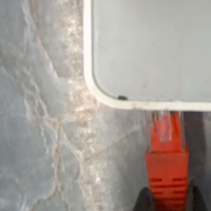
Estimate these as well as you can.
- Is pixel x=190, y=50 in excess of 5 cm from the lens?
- yes
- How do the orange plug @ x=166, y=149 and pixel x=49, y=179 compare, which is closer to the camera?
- The orange plug @ x=166, y=149 is closest.
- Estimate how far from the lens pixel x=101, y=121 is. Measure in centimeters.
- About 10.9 cm.
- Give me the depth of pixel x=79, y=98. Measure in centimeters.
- 10.9 cm, roughly.
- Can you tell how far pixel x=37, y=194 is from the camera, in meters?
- Maybe 0.122 m.
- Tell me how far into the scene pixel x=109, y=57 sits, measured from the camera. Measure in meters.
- I'd say 0.080 m.
